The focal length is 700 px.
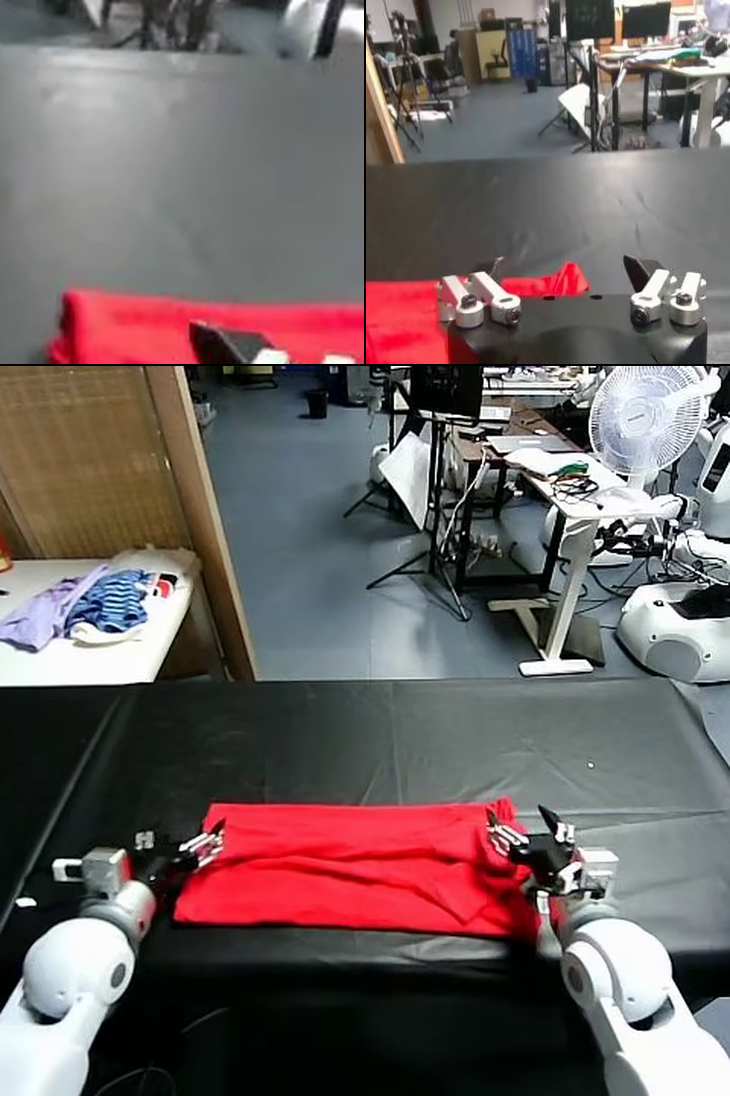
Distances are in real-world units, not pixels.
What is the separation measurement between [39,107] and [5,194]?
0.369 feet

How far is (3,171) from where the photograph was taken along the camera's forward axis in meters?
0.37

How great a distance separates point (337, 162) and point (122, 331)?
0.23 metres

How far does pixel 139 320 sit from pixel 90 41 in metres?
2.81

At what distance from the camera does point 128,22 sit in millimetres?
3254

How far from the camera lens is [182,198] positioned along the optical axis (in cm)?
38.2

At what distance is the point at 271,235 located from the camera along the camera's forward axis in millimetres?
368

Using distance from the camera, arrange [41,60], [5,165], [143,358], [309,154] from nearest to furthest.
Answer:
[143,358], [5,165], [309,154], [41,60]

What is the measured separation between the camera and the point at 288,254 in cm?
35.6

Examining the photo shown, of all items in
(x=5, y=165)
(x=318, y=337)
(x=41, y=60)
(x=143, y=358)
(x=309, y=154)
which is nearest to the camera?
(x=143, y=358)

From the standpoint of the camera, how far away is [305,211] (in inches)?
15.52

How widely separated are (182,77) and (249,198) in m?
0.17

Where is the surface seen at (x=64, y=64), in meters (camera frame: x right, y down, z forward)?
(-0.088, -0.088, 0.517)

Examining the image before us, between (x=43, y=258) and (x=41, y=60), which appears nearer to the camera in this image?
(x=43, y=258)

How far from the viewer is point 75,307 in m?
0.27

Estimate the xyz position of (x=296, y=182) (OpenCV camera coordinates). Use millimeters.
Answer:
(64, 0, 424)

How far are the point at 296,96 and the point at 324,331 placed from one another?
0.865 ft

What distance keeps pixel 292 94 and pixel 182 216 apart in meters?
0.21

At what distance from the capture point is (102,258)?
1.056ft

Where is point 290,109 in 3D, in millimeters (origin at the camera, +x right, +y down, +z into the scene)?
(73, -51, 515)

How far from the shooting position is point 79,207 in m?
0.35

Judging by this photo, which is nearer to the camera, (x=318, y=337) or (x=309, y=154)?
(x=318, y=337)
